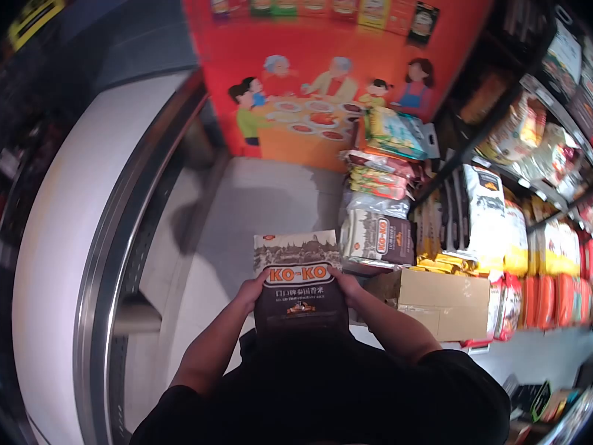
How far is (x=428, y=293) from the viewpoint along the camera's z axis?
0.866m

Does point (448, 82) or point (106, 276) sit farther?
point (448, 82)

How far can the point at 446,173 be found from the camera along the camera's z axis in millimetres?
1015

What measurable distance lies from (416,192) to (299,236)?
3.237ft

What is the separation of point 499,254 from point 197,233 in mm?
2166

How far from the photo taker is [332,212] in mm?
1979

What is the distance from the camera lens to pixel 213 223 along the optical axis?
1.719m

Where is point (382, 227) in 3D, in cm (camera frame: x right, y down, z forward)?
(49.8, 2.7, 125.2)

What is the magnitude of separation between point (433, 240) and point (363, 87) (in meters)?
0.940

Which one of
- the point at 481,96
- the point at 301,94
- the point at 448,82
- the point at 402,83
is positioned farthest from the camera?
the point at 301,94

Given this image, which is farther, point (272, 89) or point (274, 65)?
point (272, 89)

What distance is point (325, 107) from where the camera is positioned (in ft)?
4.197

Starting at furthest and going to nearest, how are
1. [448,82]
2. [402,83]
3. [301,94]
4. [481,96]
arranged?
1. [301,94]
2. [402,83]
3. [448,82]
4. [481,96]

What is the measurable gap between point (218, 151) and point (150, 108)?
1051mm

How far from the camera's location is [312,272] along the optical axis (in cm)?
65.1

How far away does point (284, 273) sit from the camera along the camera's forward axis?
64.7 cm

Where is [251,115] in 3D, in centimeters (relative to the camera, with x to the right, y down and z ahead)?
(-31.1, -75.0, 144.4)

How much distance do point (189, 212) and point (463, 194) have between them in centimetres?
184.2

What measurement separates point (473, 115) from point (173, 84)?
1.441 m

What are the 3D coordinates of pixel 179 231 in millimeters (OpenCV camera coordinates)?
(-909, 70, 1599)

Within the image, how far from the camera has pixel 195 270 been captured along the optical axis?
5.162ft

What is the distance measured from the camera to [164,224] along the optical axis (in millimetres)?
1580

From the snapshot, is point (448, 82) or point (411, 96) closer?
point (448, 82)
